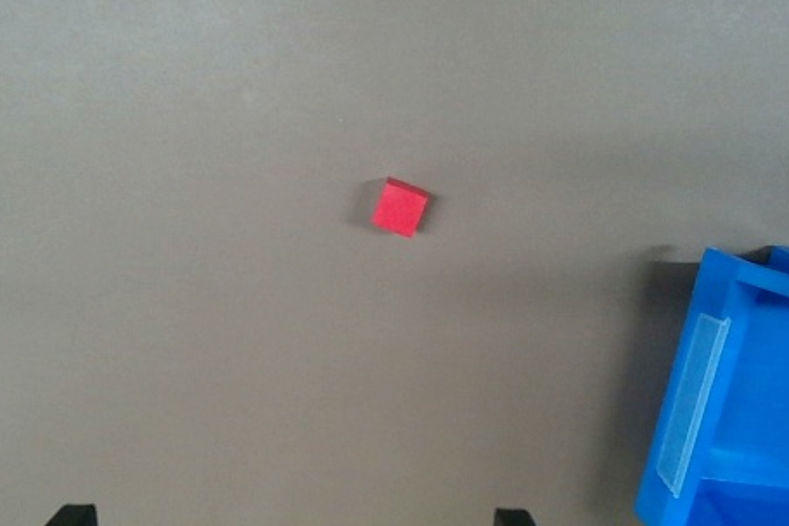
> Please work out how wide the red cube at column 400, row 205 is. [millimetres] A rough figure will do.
35 mm
